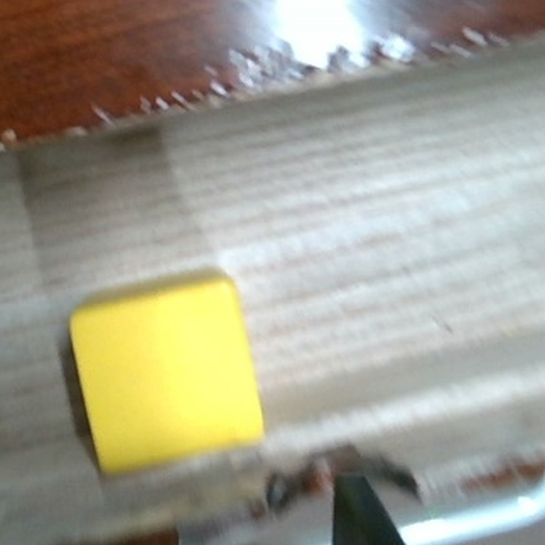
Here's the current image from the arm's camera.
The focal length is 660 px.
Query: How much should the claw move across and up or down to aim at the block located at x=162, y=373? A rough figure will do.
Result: 3 millimetres right and 22 millimetres up, roughly.
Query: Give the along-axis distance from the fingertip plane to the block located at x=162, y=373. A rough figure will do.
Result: 28 millimetres along the approach axis.
